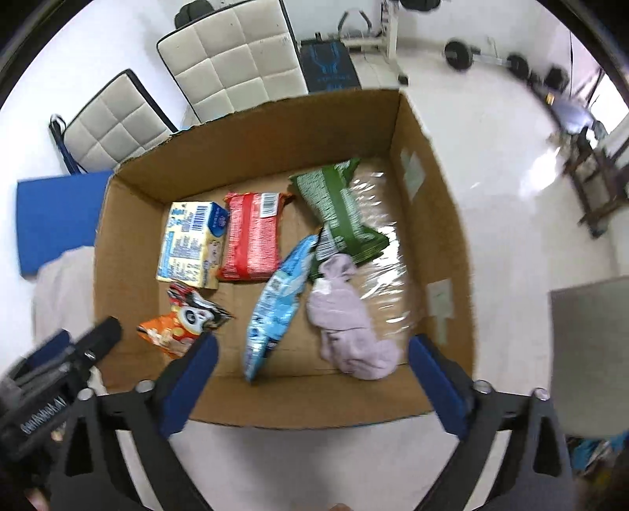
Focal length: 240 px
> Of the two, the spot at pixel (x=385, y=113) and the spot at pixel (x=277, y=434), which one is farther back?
the spot at pixel (x=277, y=434)
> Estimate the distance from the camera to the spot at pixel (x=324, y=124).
about 19.7 cm
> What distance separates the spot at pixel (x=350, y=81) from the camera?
about 96.9 cm
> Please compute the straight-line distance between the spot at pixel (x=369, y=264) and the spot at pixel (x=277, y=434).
about 20.4 cm
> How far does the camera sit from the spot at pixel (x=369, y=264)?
about 22.5 cm
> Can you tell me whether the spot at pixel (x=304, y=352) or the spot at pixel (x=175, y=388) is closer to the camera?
the spot at pixel (x=175, y=388)
